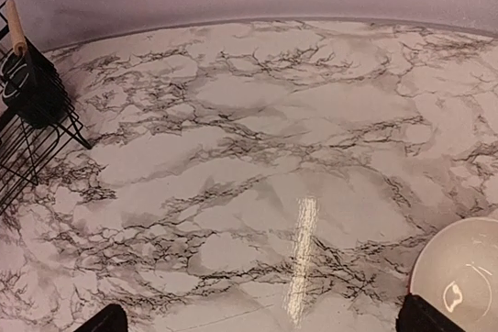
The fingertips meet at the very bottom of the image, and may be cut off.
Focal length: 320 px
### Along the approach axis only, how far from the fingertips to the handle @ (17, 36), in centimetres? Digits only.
26.3

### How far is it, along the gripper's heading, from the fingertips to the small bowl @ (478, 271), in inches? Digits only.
4.0

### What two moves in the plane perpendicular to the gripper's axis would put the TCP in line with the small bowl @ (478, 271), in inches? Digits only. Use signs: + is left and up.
(-7.9, -4.0)

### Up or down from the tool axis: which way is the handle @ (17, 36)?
up

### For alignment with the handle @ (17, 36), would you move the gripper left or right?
left

